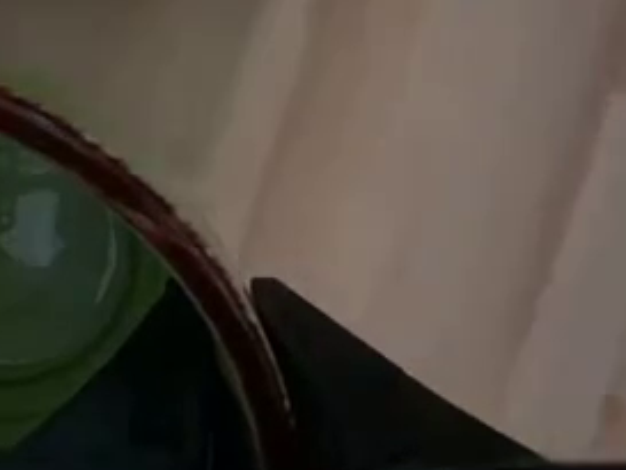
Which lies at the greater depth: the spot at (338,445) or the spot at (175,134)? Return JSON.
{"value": "spot at (175,134)"}

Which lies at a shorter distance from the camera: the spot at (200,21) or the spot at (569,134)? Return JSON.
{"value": "spot at (200,21)"}

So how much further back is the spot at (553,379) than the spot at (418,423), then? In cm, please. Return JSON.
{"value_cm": 30.0}

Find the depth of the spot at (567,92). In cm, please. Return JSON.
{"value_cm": 35.2}

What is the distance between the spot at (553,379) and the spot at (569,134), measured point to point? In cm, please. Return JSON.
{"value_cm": 11.2}

